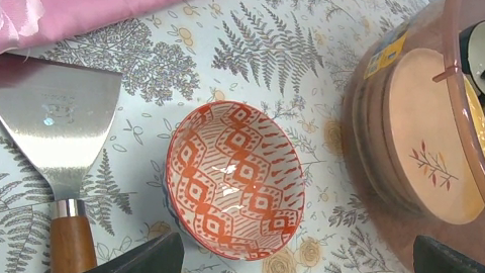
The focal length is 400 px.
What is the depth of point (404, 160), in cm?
40.7
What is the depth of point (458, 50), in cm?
33.0
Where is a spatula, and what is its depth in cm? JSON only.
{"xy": [56, 107], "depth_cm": 25.8}
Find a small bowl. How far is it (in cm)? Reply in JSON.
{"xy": [234, 178], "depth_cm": 33.4}
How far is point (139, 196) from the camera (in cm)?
28.9
